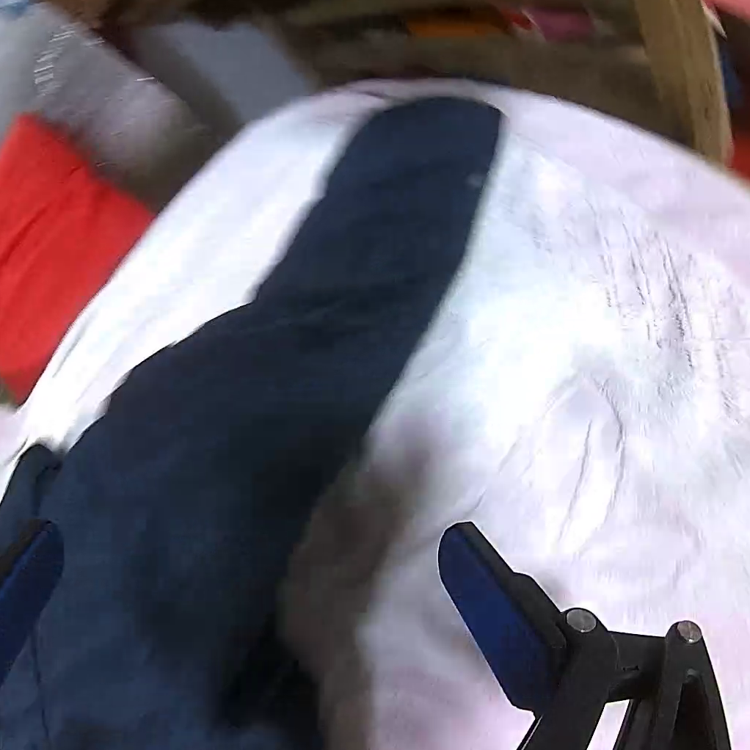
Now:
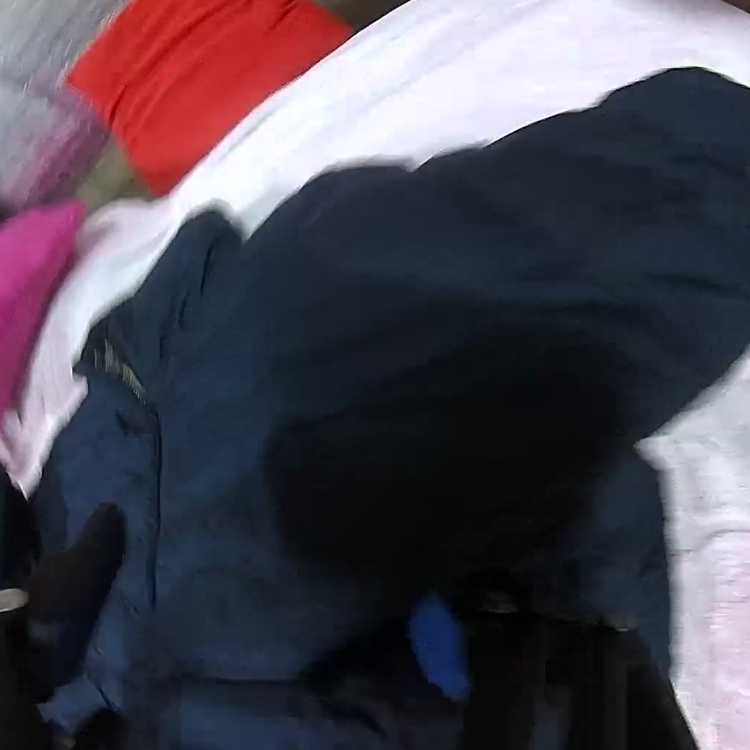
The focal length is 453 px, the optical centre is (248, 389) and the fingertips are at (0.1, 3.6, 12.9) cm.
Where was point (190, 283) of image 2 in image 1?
[27, 507]
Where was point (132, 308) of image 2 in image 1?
out of view
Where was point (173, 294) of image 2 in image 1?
[17, 516]
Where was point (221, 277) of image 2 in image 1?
[50, 494]
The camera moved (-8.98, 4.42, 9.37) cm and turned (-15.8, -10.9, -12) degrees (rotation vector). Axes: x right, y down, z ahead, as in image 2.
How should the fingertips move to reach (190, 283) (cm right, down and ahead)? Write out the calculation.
Same point in image 1: (27, 507)
Lens distortion: too large to triangulate
Depth by eye ≈ 29.1 cm
Right of the camera ≈ -3.8 cm
Down from the camera ≈ -7.0 cm
Offset = (right, down, depth) − fingertips = (-3.8, -7.0, 29.1) − (0.1, 3.6, 12.9) = (-3.9, -10.6, 16.2) cm
Between the fingers? no
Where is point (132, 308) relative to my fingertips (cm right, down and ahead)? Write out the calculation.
Same point in image 1: out of view, so can't triangulate
Depth by eye ≈ 31.4 cm
Right of the camera ≈ -8.3 cm
Down from the camera ≈ -5.8 cm
Offset = (right, down, depth) − fingertips = (-8.3, -5.8, 31.4) − (0.1, 3.6, 12.9) = (-8.4, -9.4, 18.5) cm
Between the fingers? no
